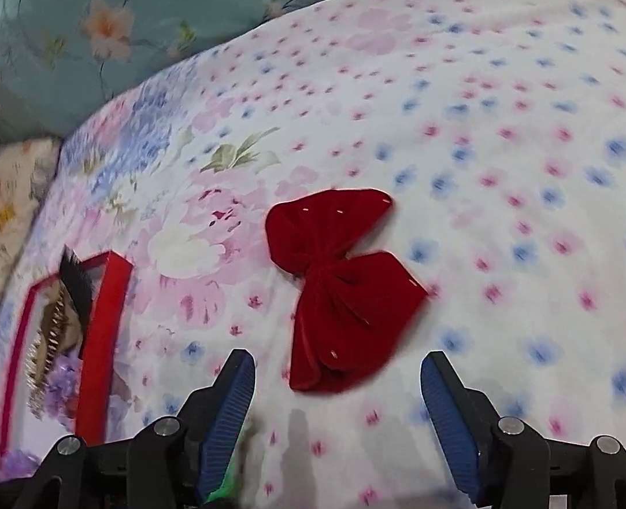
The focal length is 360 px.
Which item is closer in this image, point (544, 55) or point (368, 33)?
point (544, 55)

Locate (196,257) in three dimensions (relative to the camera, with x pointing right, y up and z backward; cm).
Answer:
(-8.7, -0.2, -25.8)

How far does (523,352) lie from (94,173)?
53.8 centimetres

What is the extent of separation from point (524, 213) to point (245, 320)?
0.169m

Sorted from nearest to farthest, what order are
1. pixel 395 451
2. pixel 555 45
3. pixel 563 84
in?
pixel 395 451 → pixel 563 84 → pixel 555 45

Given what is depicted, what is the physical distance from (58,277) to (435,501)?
0.390 m

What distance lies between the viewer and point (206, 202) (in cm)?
28.8

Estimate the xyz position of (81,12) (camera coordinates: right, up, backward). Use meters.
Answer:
(-0.314, 0.322, -0.314)

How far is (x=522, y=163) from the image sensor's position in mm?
164

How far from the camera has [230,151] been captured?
1.010 feet

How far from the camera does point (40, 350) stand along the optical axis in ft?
0.863

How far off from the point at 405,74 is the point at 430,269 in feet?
0.572

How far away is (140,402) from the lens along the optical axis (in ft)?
0.715

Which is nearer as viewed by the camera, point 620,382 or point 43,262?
point 620,382

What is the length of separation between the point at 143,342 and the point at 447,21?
0.368 m

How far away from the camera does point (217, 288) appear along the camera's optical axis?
0.234 m

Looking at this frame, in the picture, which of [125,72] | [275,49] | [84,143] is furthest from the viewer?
[84,143]

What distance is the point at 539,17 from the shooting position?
213 mm

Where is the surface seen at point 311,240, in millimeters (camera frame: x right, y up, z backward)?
(-1, 8, -208)

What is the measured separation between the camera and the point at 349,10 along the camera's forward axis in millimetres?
297

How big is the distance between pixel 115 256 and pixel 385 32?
31.5cm

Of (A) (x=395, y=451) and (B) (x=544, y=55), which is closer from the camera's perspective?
(A) (x=395, y=451)

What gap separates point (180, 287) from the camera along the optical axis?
0.246 meters
